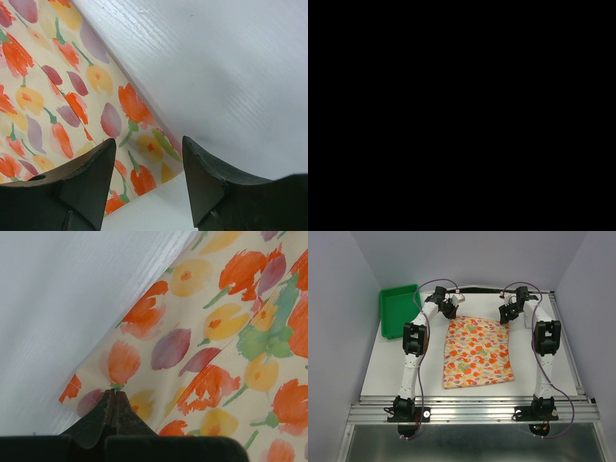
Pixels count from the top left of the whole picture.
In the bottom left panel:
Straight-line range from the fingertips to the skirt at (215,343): 3.0 in.
